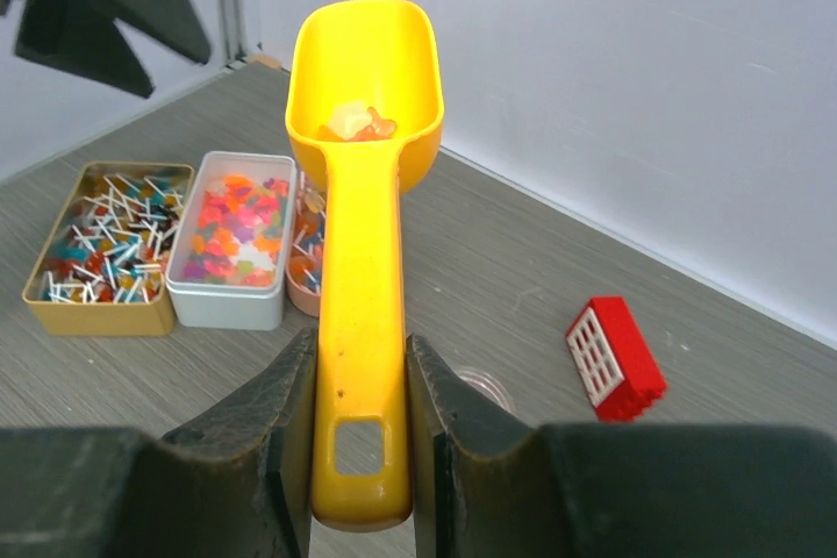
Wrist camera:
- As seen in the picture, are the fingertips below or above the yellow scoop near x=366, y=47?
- In the picture, the fingertips are below the yellow scoop near x=366, y=47.
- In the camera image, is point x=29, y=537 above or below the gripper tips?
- Point x=29, y=537 appears below the gripper tips in the camera image.
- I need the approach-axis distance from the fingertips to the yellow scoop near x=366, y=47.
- The yellow scoop near x=366, y=47: 148 mm.
